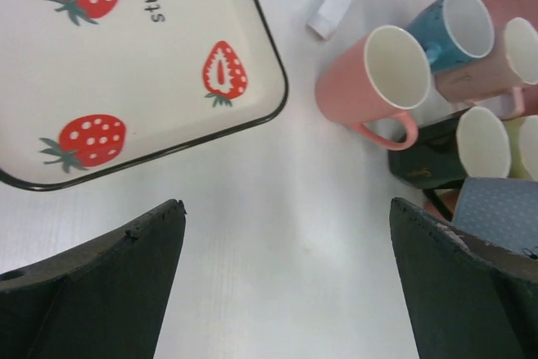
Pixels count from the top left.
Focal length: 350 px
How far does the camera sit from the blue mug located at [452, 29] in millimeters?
Approx. 399 millimetres.
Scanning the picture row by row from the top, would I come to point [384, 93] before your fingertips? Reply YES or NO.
YES.
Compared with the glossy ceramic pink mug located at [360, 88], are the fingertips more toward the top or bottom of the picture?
Bottom.
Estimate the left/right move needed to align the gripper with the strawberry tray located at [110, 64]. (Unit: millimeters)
Left: 153 millimetres.
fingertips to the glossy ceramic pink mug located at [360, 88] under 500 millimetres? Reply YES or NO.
YES.
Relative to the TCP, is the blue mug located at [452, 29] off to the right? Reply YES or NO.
YES.
